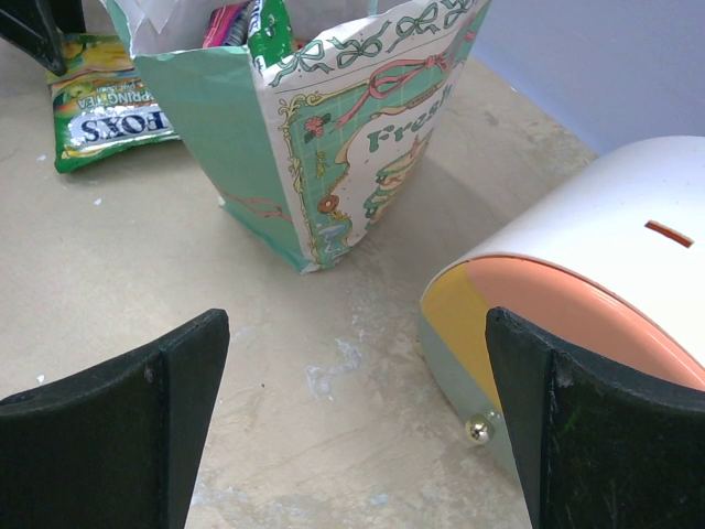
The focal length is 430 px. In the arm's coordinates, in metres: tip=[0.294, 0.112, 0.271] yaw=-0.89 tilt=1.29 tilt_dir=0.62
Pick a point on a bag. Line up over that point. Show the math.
Bag: at (306, 143)
Spot straight below the gripper: (304, 397)
Error right in the image ≈ -0.017 m
Error up in the image ≈ 0.133 m
Image right, in the arm's axes = (cos(yaw), sin(yaw)) = (cos(-0.89), sin(-0.89)) = (0.629, -0.777)
Image up, in the arm's axes = (-sin(yaw), cos(yaw)) = (0.777, 0.629)
Move = error right × image right + error up × image up = -0.017 × (0.629, -0.777) + 0.133 × (0.777, 0.629) = (0.093, 0.097) m
Target = tip + move = (0.294, 0.112) + (0.093, 0.097) = (0.387, 0.209) m
Length of the move = √(0.093² + 0.097²) = 0.134 m
Lined up to begin with (within 0.02 m)? 0.134 ≥ 0.02, so no
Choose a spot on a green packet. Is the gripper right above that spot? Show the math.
Green packet: at (106, 112)
Spot straight below the gripper: (304, 397)
Error right in the image ≈ -0.205 m
Error up in the image ≈ 0.256 m
Image right, in the arm's axes = (cos(yaw), sin(yaw)) = (cos(-0.89), sin(-0.89)) = (0.629, -0.777)
Image up, in the arm's axes = (-sin(yaw), cos(yaw)) = (0.777, 0.629)
Move = error right × image right + error up × image up = -0.205 × (0.629, -0.777) + 0.256 × (0.777, 0.629) = (0.070, 0.320) m
Target = tip + move = (0.294, 0.112) + (0.070, 0.320) = (0.364, 0.432) m
Length of the move = √(0.070² + 0.320²) = 0.328 m
Lined up (within 0.02 m)? 0.328 ≥ 0.02, so no
